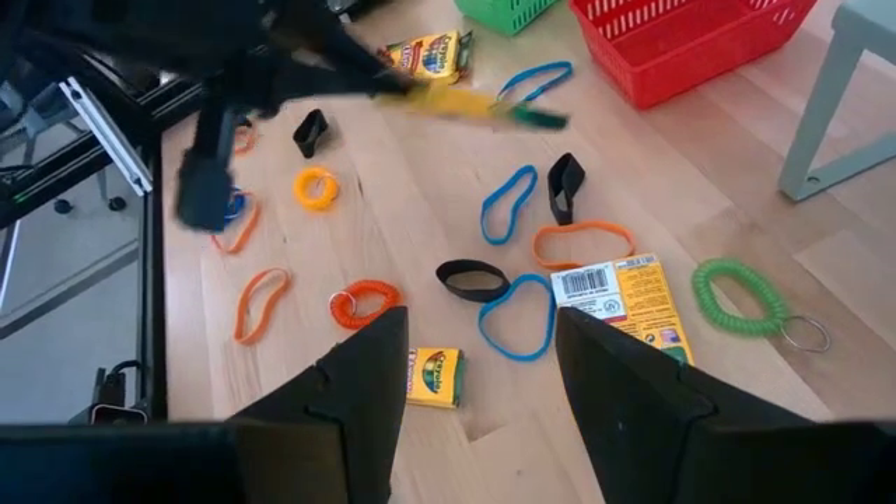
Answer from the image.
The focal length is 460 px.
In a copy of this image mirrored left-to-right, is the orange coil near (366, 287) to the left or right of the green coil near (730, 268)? right
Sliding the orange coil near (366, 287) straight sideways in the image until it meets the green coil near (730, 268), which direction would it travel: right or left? right
